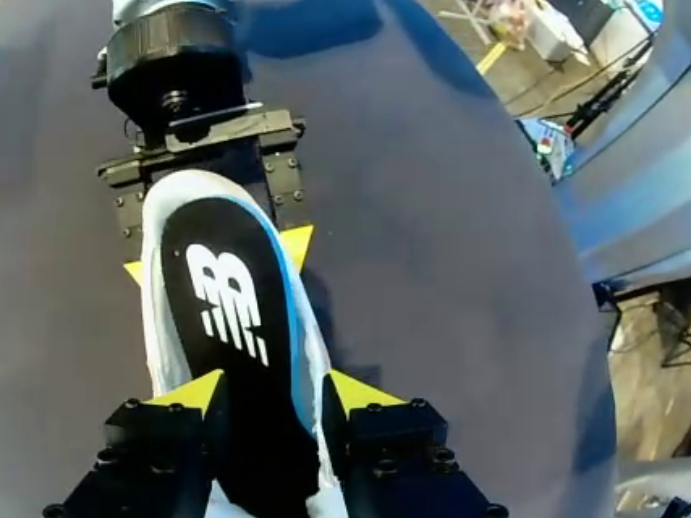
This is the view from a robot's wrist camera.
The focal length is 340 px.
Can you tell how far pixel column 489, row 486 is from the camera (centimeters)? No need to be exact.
I'd estimate 23 cm.
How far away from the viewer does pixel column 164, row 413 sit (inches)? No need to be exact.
3 in, roughly.
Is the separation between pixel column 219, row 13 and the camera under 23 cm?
yes
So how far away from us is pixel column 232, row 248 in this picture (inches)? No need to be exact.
5 in, roughly.
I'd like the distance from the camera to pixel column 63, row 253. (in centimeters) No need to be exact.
21 cm from the camera.
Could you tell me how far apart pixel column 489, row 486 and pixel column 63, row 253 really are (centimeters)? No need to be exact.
~41 cm
